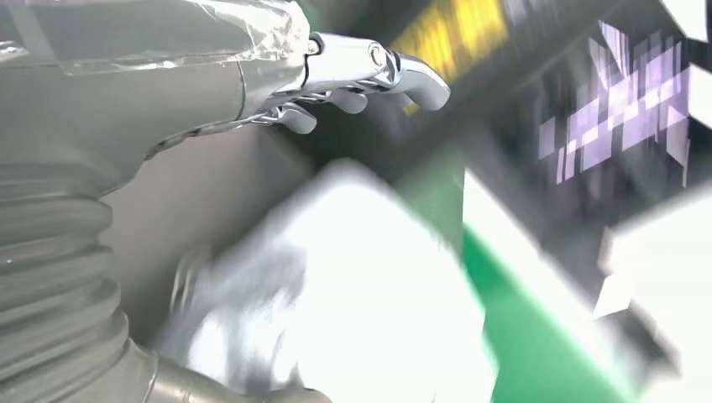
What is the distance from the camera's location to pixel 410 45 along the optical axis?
275 millimetres

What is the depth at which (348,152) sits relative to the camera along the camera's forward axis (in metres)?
0.34

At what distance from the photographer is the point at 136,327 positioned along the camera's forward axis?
181mm

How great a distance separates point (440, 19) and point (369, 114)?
0.09 m

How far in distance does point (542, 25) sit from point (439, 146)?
114mm

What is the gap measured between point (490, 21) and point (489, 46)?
0.055 ft

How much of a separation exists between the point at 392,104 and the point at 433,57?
0.05 m

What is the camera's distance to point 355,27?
0.28m

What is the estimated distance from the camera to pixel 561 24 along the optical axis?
0.24 m

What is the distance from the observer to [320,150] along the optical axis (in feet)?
1.14

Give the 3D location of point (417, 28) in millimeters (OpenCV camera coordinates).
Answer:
(44, -131, 268)

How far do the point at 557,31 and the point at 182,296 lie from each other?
0.971 ft

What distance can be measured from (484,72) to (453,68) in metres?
0.02

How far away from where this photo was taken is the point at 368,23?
0.27 m

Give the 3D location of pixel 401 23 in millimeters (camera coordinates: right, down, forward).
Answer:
(33, -135, 269)

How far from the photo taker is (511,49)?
0.26 metres

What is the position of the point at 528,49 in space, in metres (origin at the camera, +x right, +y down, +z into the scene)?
(0.122, -0.111, 0.257)

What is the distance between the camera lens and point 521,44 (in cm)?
25.6
